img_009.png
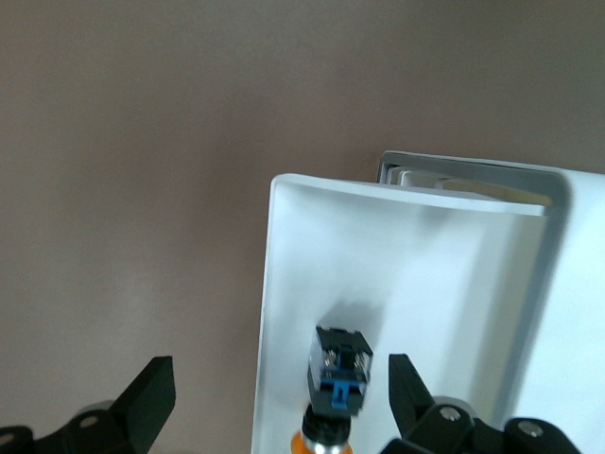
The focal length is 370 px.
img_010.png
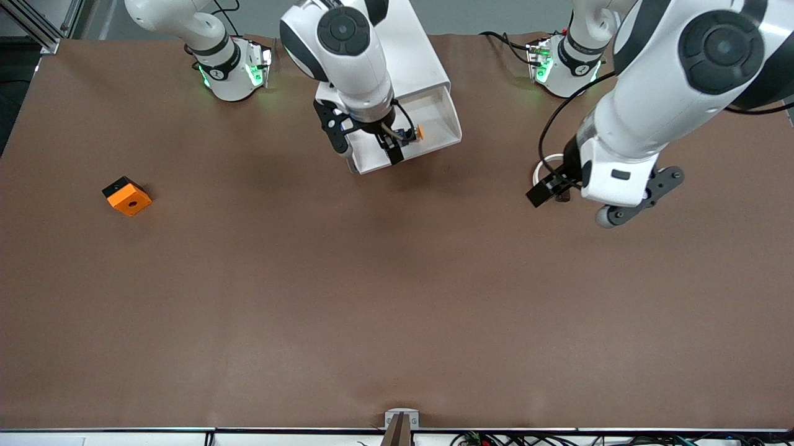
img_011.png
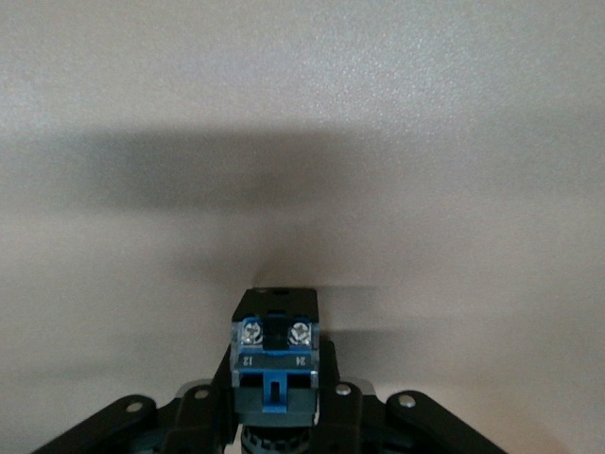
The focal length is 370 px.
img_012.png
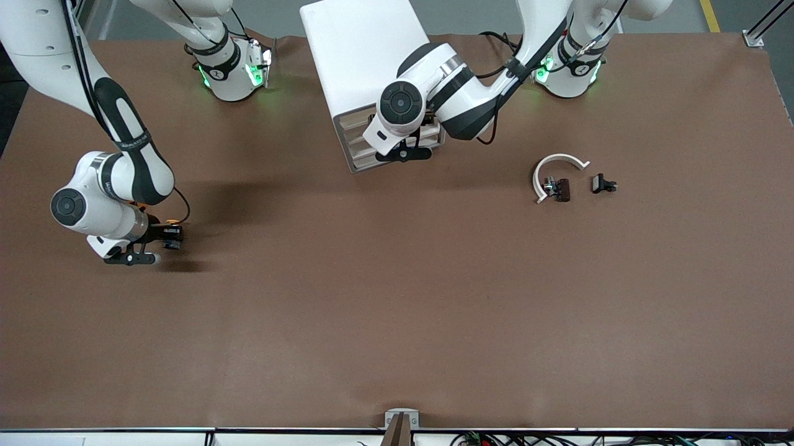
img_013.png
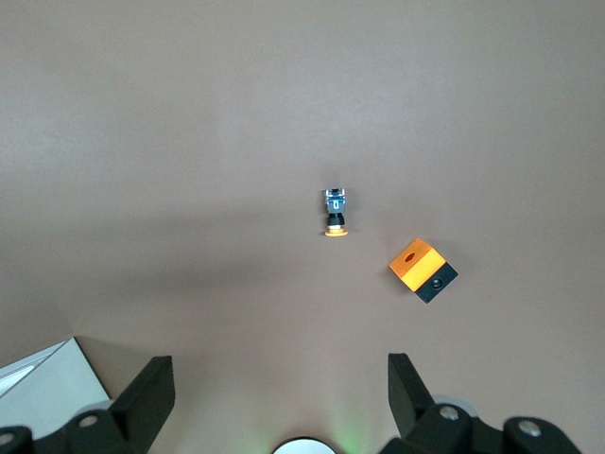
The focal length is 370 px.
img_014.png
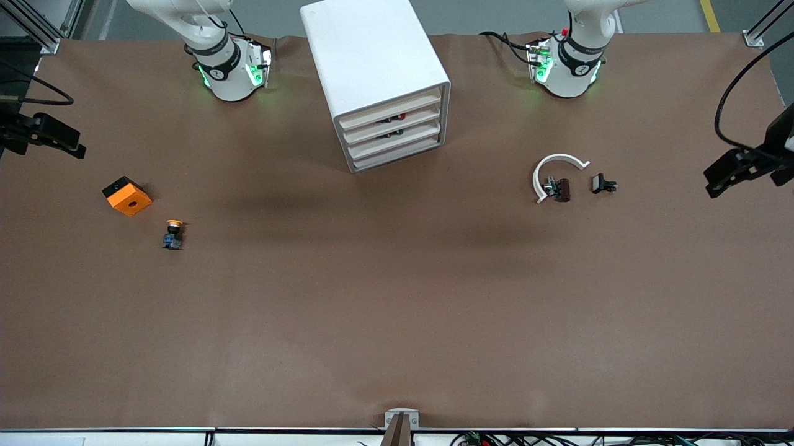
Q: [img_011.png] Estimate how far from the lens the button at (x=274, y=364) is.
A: 11.7 cm.
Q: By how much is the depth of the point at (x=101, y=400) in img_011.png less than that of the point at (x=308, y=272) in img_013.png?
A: 49.2 cm.
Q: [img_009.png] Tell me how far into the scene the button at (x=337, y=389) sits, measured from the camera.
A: 20.0 cm.
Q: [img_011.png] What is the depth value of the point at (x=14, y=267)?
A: 14.4 cm.
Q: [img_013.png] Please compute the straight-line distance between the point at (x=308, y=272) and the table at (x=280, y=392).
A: 25.1 cm.
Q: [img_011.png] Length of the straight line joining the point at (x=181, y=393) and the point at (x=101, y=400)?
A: 6.0 cm.
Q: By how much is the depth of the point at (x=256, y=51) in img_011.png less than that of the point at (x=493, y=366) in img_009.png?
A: 10.2 cm.
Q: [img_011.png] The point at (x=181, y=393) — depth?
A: 13.1 cm.
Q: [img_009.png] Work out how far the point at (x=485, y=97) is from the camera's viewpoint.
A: 41.4 cm.
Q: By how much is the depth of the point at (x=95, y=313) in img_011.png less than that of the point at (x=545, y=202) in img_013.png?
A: 49.1 cm.
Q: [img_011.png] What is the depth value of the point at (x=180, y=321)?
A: 15.1 cm.
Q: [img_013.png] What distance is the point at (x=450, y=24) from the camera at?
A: 57.3 cm.
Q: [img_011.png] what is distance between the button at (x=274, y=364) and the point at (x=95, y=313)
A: 8.5 cm.
